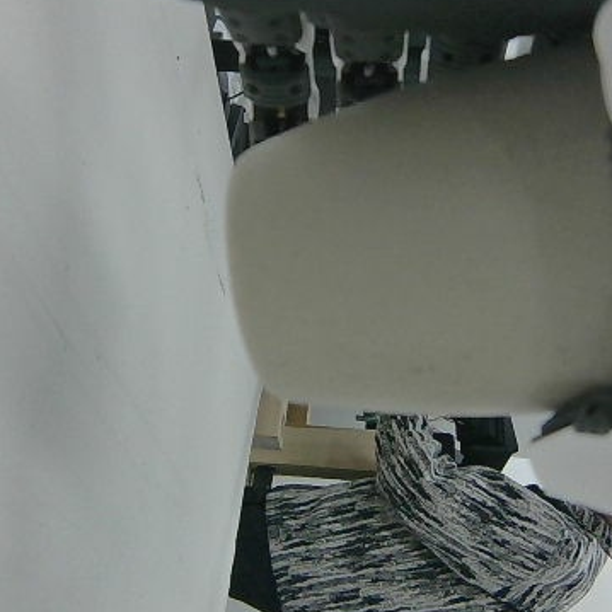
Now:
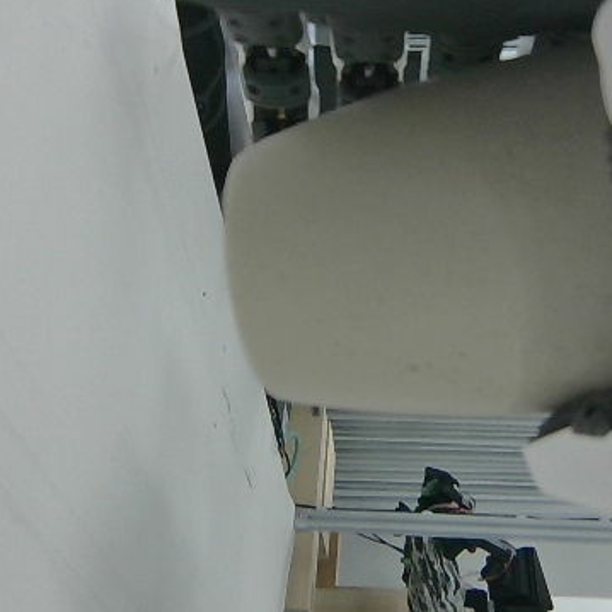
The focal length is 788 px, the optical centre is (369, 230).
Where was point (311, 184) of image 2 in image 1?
moved
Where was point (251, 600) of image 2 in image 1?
[221, 410]
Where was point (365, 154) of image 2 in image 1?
moved
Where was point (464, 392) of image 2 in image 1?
moved
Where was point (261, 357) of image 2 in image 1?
moved
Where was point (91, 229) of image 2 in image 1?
out of view
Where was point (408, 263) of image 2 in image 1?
moved
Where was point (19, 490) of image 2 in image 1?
out of view
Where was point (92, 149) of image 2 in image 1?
out of view
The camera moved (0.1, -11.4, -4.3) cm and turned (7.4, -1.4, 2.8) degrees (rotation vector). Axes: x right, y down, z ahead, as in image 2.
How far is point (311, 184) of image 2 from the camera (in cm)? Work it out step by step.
In image 1: it moved, so can't triangulate
Depth by eye ~ 12.1 cm
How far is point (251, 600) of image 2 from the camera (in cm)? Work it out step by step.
In image 1: (221, 410)
Lens distortion: small
With the camera's turn undone = (221, 410) rotated by (-7.4, 1.4, -2.8) degrees = (247, 527)
Disparity in y = 527 - 600 = -73 px
Pixels from centre = 527 - 230 = 297 px
Depth = (focal length * move down - pixels from centre * move ahead) / disparity = (788 * (-11.4) - 297 * (-4.3)) / (-73) = (-8983.2 - (-1277.1)) / (-73) = -7706.1 / (-73) = 105.6 cm
